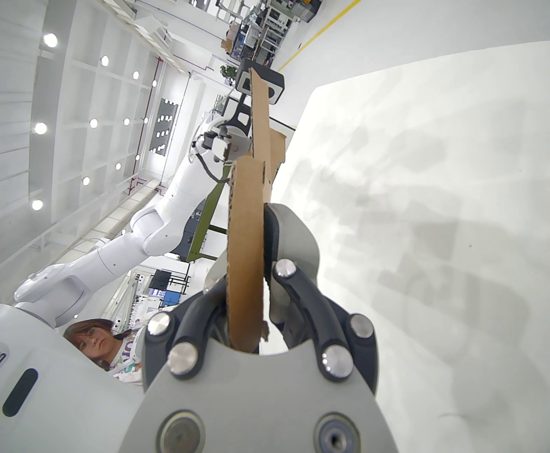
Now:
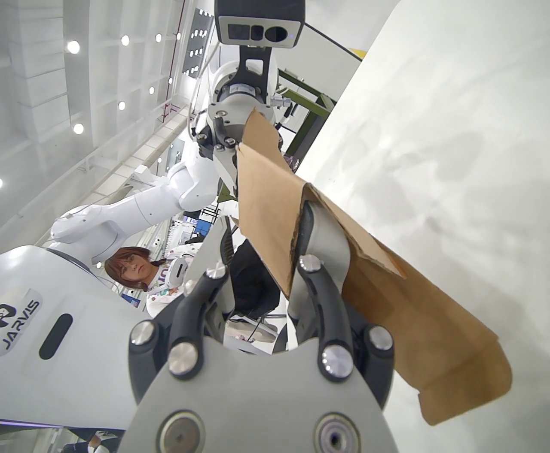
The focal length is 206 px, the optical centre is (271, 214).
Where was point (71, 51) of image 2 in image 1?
[37, 132]
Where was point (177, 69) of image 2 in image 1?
[144, 147]
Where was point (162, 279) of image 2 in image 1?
[127, 353]
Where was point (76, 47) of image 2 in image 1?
[43, 128]
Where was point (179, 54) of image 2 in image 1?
[147, 135]
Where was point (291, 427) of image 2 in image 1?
on the gripper
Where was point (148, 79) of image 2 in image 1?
[114, 157]
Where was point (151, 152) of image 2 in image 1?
[114, 224]
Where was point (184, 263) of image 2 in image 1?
hidden
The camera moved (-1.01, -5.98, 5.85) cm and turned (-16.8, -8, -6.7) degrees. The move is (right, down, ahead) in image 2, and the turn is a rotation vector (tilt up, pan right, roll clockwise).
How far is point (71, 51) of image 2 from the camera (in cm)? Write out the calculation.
Same point in image 1: (37, 132)
Lens distortion: too large to triangulate
Depth ≈ 315.6 cm
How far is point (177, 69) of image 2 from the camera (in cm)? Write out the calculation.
Same point in image 1: (144, 147)
Lens distortion: too large to triangulate
Depth ≈ 587.1 cm
